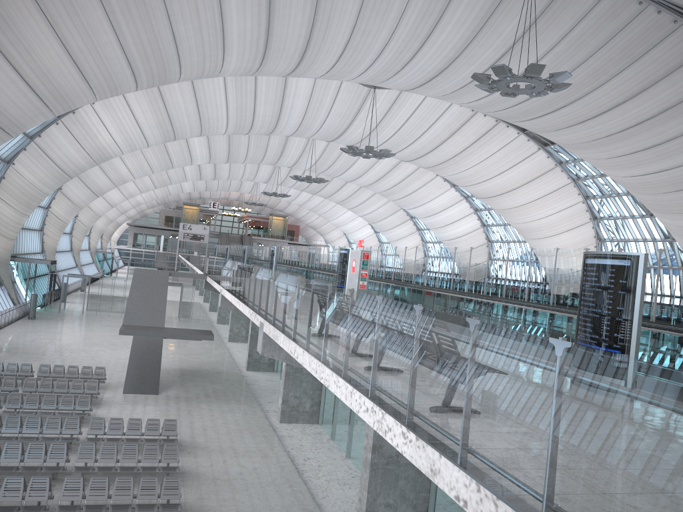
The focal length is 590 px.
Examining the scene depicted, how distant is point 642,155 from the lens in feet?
116

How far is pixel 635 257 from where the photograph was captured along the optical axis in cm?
751

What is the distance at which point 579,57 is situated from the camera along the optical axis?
96.2 feet

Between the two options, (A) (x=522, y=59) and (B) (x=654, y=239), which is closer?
(A) (x=522, y=59)

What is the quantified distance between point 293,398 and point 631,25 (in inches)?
896

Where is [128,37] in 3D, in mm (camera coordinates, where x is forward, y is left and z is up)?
(24731, 8910, 9133)

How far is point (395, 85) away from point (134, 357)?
68.4 feet

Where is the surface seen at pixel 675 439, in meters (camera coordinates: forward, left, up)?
(2.51, -1.42, -0.78)

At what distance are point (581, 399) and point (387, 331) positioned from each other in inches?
111

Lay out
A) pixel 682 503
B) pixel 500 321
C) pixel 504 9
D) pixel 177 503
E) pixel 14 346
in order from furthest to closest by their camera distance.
pixel 14 346 > pixel 504 9 > pixel 177 503 > pixel 500 321 > pixel 682 503

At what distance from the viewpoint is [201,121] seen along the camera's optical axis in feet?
146

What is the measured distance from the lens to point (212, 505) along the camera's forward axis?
1475 cm

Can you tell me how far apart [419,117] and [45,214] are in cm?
3776

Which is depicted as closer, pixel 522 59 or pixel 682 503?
pixel 682 503

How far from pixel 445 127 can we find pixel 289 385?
30074mm

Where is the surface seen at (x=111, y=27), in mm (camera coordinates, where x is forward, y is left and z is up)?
(23954, 9305, 9251)

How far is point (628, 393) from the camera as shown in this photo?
278 cm

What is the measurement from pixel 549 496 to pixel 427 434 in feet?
5.13

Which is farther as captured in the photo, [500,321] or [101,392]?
[101,392]

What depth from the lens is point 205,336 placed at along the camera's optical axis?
2366cm

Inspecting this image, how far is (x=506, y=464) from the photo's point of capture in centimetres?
366

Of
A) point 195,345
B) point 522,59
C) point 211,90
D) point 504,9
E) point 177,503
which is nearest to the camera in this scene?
point 177,503

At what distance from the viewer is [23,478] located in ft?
42.9
